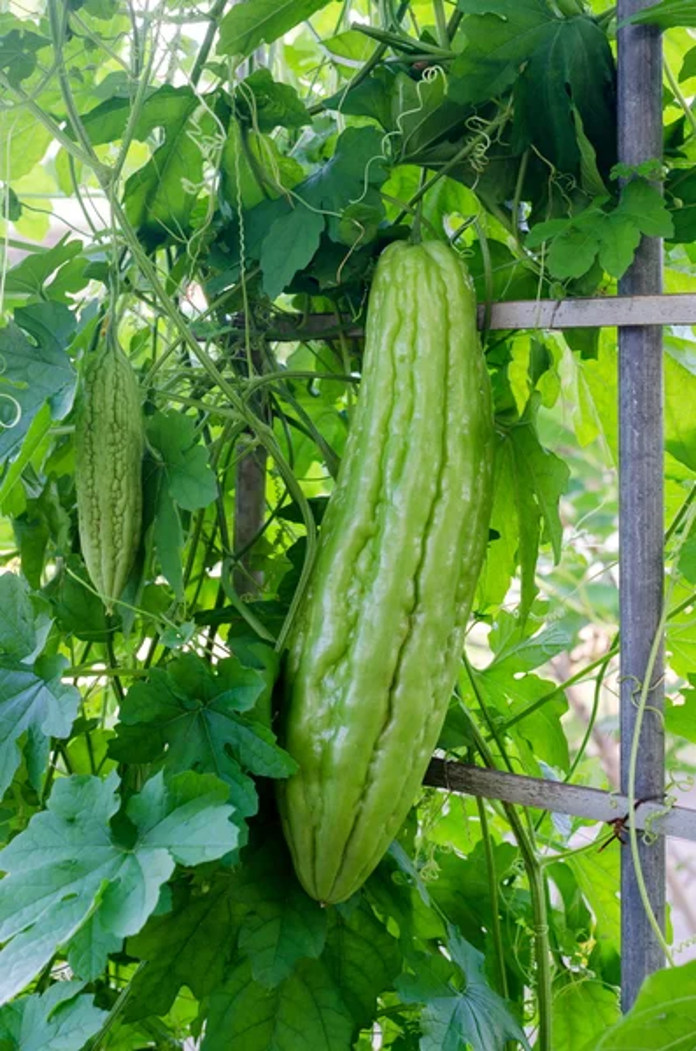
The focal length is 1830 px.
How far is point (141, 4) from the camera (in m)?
0.894
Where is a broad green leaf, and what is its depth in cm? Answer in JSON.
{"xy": [200, 722], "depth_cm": 81.9}
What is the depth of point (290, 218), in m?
0.853
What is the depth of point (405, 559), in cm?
81.5
